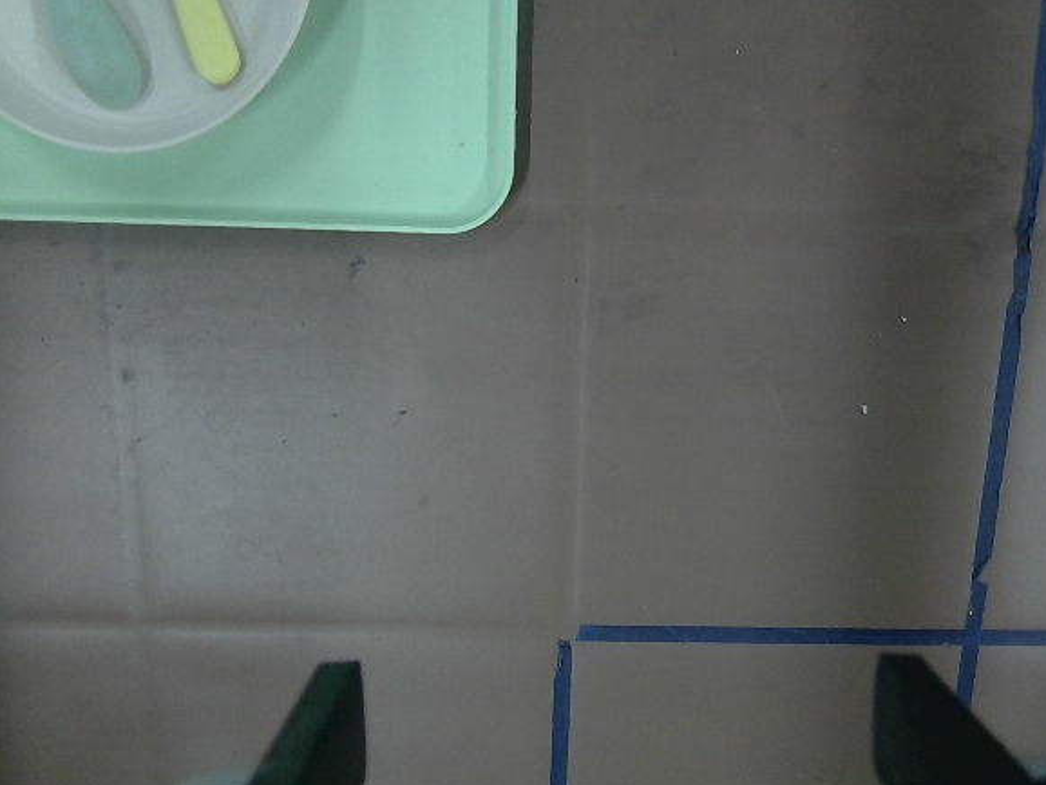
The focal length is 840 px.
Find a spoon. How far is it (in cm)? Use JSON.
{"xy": [96, 44], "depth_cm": 41.4}
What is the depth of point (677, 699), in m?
0.486
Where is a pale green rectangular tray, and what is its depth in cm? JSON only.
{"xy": [380, 129], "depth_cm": 42.5}
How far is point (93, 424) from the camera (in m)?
0.452
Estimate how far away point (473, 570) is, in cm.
47.0
